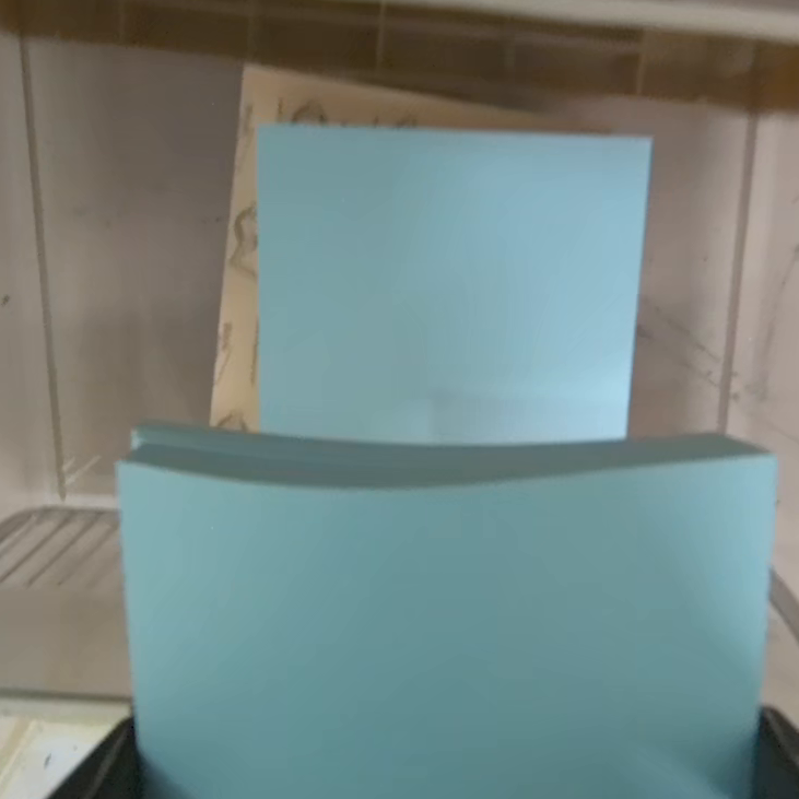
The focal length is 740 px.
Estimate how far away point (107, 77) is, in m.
0.180
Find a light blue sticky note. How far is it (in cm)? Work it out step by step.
Position in the image: (451, 257)
Edges: (259, 280), (637, 294)
Size in the image = √((637 − 259)² + (294 − 280)²) = 378 px
True size ≈ 7.4 cm
Depth = focal length × true size / size in the image = 740 × 7.4 / 378 = 14.5 cm
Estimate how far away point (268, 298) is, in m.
0.143
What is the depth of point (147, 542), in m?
0.077
